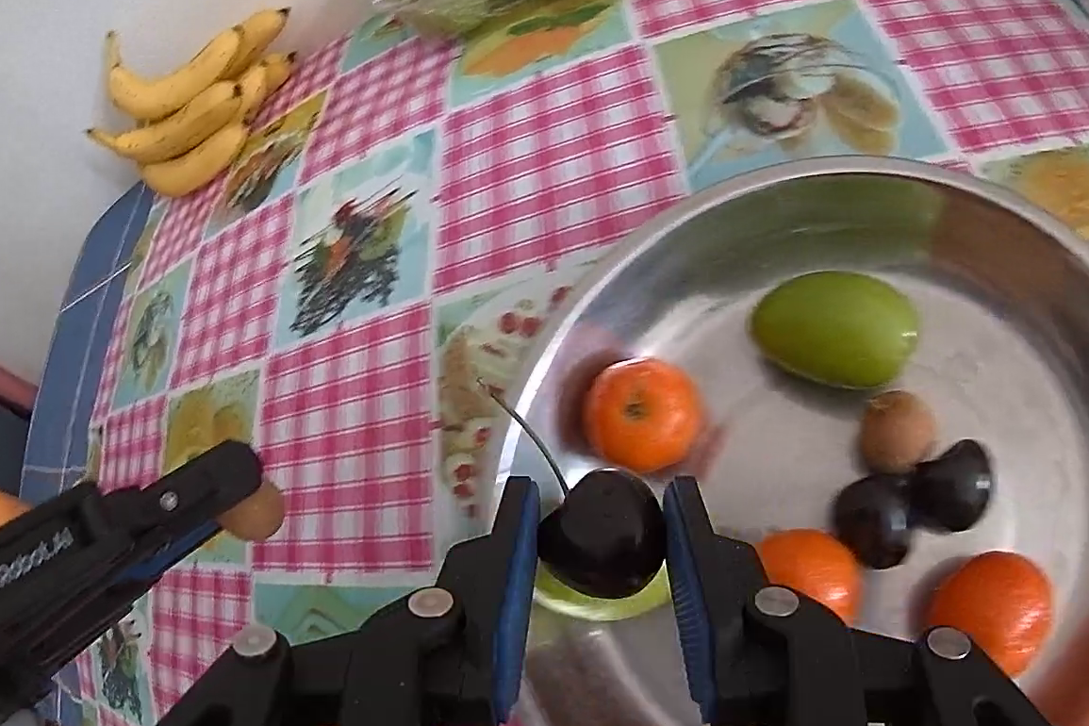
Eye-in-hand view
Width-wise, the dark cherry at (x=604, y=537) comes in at 25 mm.
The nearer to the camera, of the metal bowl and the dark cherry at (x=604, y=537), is the dark cherry.
